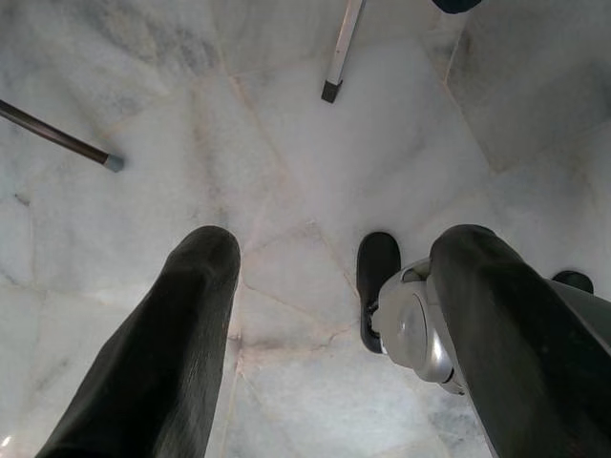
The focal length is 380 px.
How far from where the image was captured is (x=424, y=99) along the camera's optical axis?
0.60 metres

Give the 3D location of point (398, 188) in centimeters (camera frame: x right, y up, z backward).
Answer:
(14.2, 6.6, -60.5)

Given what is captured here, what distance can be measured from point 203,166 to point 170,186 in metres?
0.07

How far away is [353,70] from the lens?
602mm

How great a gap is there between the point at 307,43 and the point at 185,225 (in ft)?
1.15

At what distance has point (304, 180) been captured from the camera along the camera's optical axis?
0.62 m

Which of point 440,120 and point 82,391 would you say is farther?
point 440,120

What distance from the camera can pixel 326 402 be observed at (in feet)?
2.07

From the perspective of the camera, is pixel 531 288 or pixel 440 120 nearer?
pixel 531 288

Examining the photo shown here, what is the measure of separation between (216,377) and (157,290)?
0.03 meters

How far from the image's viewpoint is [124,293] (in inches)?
25.71

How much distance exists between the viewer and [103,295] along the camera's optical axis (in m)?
0.66

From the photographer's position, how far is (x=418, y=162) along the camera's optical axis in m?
0.60

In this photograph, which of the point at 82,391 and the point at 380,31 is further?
the point at 380,31

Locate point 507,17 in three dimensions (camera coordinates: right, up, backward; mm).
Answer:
(303, 324, -583)

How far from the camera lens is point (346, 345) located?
2.038ft

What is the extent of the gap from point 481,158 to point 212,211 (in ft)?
1.42

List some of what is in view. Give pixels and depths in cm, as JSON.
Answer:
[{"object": "pale marble floor", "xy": [287, 114], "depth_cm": 61.3}]
